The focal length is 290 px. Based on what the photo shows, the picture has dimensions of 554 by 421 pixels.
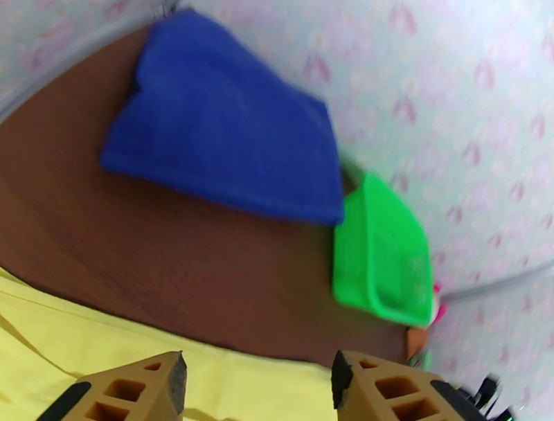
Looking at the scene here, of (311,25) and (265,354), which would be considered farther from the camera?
(311,25)

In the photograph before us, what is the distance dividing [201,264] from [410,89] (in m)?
0.467

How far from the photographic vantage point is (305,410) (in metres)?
0.362

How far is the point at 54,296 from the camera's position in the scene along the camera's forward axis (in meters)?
0.204

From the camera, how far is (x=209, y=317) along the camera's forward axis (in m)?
0.314

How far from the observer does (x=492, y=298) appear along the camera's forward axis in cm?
72.6

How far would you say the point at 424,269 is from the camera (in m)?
0.640

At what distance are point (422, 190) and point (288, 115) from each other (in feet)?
1.307

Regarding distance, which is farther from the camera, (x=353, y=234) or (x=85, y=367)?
(x=353, y=234)

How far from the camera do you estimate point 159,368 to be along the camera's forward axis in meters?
0.077

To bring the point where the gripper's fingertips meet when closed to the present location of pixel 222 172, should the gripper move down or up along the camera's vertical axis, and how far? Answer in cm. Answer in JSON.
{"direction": "up", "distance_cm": 9.9}

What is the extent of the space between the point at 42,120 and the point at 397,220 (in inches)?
26.90

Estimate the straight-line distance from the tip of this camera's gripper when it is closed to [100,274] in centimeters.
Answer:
22.1

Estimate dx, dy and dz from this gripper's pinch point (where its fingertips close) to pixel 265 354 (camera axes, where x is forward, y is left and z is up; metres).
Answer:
(0.262, 0.000, -0.130)

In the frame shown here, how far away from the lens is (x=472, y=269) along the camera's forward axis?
0.737 m

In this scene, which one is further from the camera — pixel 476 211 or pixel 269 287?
pixel 476 211

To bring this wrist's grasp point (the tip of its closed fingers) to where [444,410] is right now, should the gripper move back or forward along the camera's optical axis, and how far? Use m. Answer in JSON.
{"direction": "back", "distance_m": 0.043}

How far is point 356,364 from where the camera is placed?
0.077m

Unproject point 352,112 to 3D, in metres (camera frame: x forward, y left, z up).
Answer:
(0.535, -0.176, 0.211)

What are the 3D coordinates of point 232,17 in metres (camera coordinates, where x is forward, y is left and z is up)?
(0.452, 0.060, 0.382)

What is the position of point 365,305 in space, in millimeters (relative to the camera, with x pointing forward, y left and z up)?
(445, -167, -143)

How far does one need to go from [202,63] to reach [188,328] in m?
0.314

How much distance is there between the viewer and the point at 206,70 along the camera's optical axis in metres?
0.323

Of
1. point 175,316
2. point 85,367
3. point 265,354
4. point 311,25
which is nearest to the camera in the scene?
point 85,367

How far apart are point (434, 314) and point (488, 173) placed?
416 millimetres

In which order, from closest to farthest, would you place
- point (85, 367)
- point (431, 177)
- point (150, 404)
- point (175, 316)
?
point (150, 404)
point (85, 367)
point (175, 316)
point (431, 177)

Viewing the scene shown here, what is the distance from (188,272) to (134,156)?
13.8 cm
